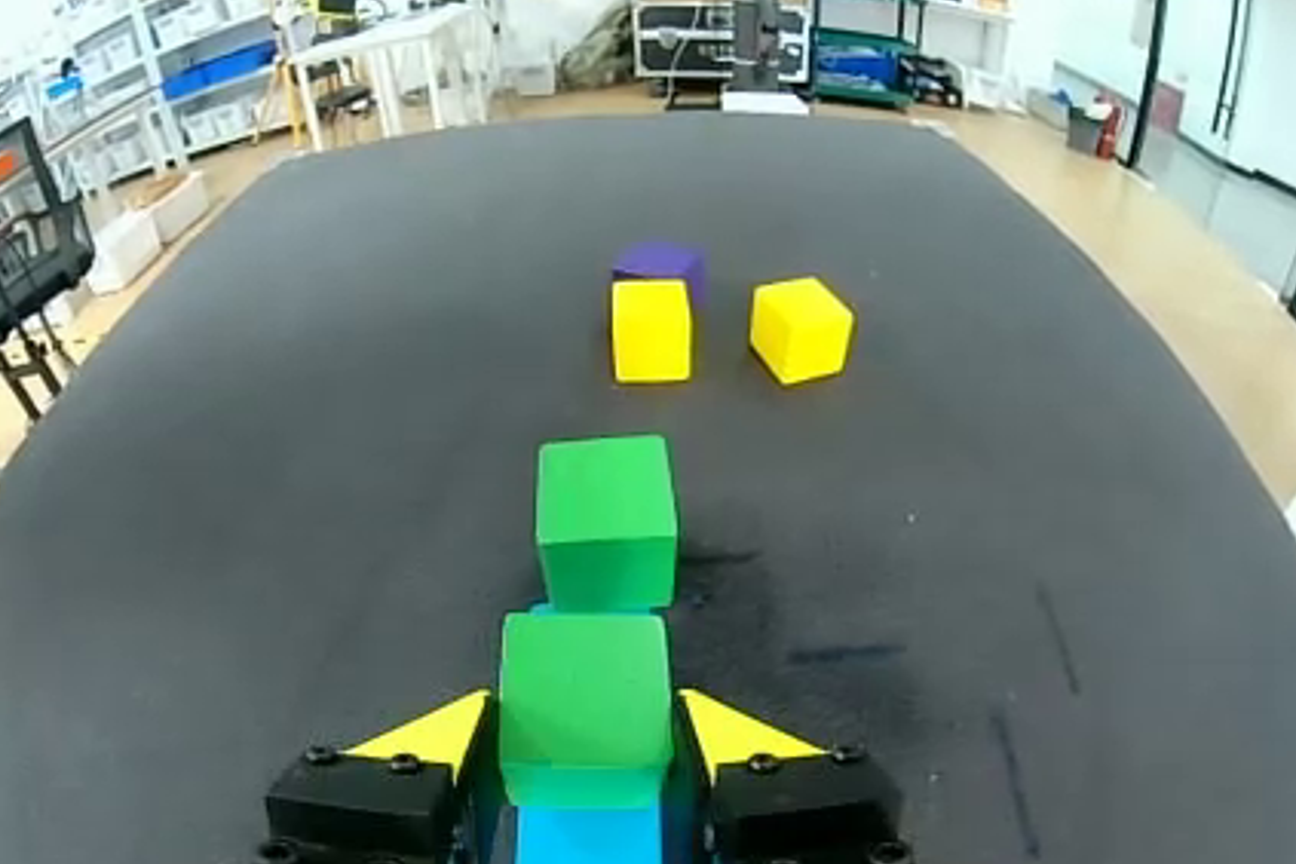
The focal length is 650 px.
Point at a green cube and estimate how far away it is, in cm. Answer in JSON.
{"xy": [605, 500], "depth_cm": 14.1}
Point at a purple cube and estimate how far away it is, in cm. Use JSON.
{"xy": [654, 258], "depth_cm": 27.7}
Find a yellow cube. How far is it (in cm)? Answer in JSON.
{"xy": [804, 326], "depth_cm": 24.0}
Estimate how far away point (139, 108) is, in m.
2.37
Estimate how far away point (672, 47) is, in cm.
295.8
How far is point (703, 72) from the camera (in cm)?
300.8
